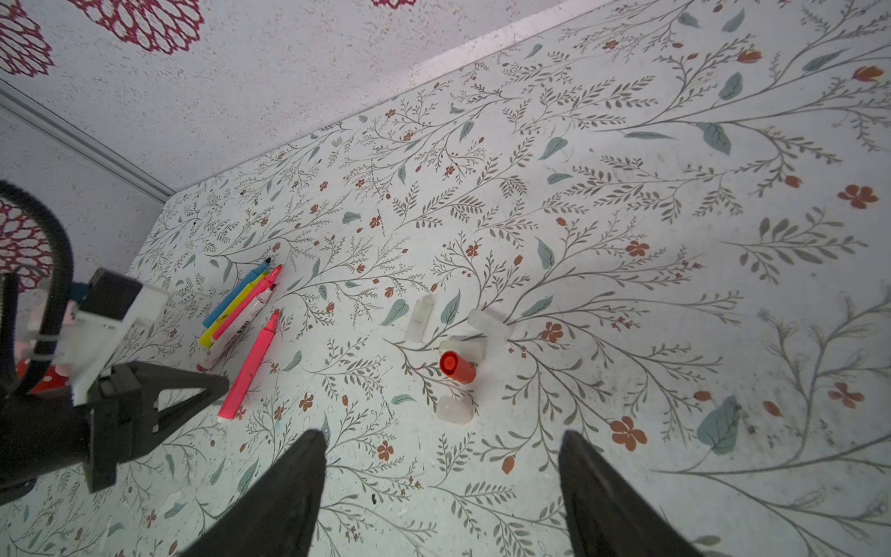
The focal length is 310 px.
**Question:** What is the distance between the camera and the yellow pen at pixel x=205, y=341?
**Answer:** ~40.5 cm

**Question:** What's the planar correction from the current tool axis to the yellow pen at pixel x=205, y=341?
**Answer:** 30.5 cm to the left; 17.1 cm down

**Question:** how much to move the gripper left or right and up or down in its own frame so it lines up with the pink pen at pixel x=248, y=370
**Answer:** 21.7 cm to the left; 16.6 cm down

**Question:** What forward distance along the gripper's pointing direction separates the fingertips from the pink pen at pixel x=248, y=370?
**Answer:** ~20.9 cm

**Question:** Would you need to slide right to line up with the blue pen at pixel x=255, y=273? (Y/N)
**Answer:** N

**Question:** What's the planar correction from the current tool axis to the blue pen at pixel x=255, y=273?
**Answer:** 25.2 cm to the left; 10.7 cm down

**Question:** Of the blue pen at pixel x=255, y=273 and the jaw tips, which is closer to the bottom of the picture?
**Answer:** the jaw tips

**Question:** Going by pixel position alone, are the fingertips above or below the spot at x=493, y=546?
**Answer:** above

